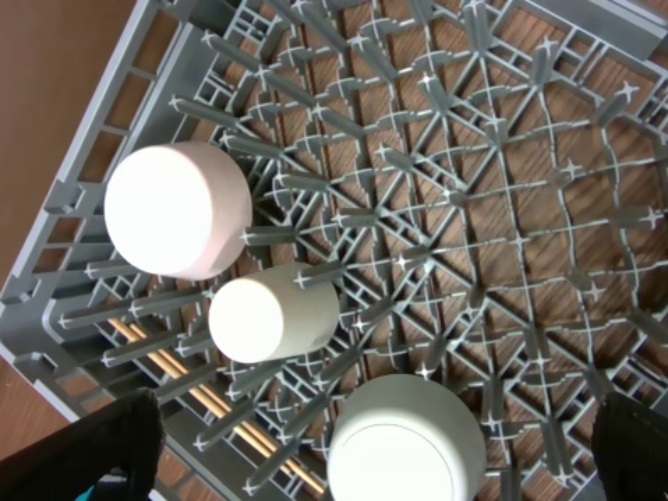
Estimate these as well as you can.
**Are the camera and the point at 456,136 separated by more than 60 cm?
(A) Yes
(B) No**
B

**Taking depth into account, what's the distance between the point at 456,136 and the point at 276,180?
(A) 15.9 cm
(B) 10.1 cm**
A

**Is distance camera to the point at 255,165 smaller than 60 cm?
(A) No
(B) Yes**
B

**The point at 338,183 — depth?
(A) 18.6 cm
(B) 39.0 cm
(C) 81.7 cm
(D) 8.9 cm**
B

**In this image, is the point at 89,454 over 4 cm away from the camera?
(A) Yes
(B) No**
A

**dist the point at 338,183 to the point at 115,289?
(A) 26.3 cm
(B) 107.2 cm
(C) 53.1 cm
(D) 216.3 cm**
A

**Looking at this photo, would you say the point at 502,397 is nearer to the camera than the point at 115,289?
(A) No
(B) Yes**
B

